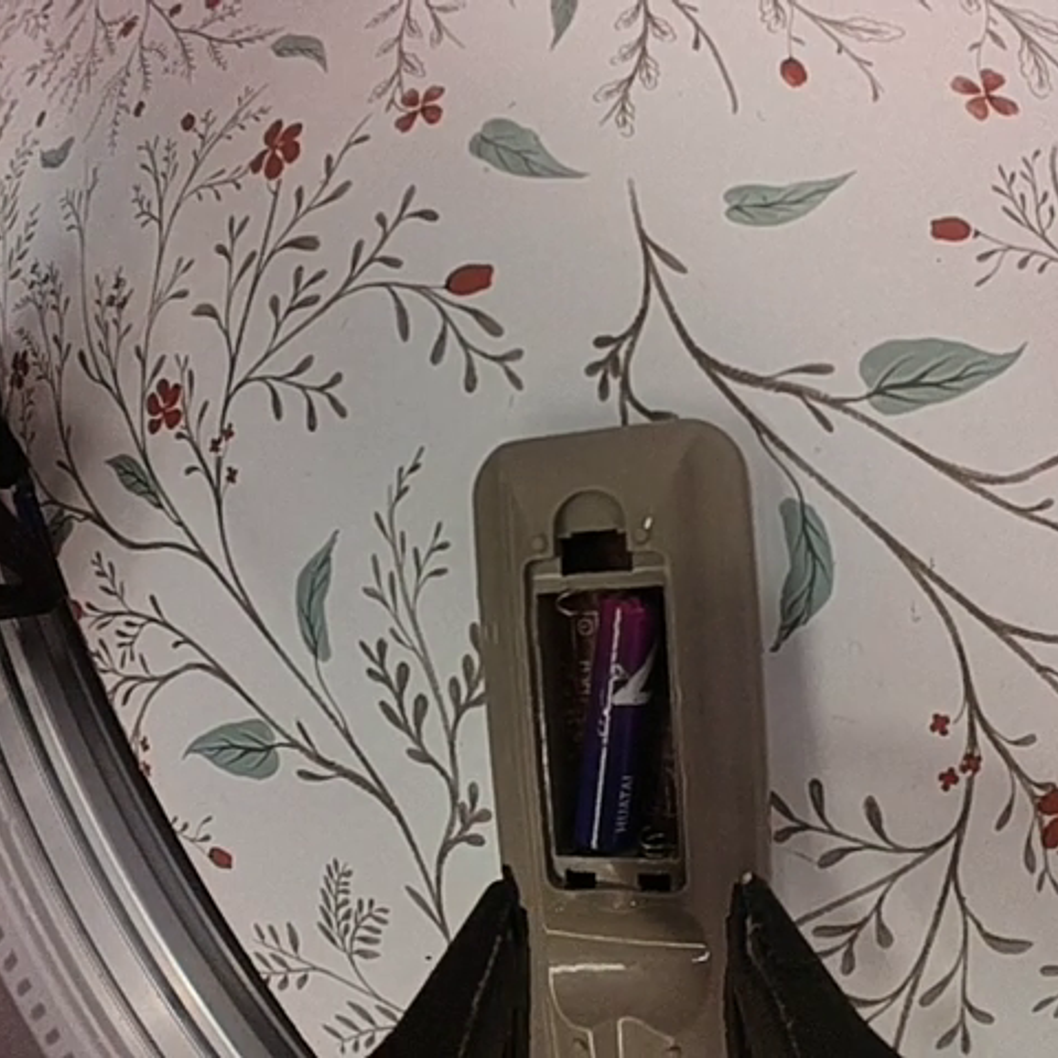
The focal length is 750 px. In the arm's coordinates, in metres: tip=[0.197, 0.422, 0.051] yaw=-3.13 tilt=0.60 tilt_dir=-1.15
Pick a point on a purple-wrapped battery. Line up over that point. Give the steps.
Purple-wrapped battery: pixel (627, 622)
Spot straight below the gripper: (658, 857)
Gap right in the picture ≈ -0.005 m
Gap up in the picture ≈ 0.039 m
Picture right, in the arm's axes = (cos(yaw), sin(yaw)) = (cos(-3.13), sin(-3.13)) = (-1.000, -0.012)
Picture up, in the arm's axes = (-sin(yaw), cos(yaw)) = (0.012, -1.000)
Move = gap right × picture right + gap up × picture up = -0.005 × (-1.000, -0.012) + 0.039 × (0.012, -1.000) = (0.005, -0.039) m
Goal = tip + move = (0.197, 0.422) + (0.005, -0.039) = (0.202, 0.383) m
Length of the move = √(0.005² + (-0.039)²) = 0.039 m
Already lined up (within 0.02 m)? 0.039 ≥ 0.02, so no
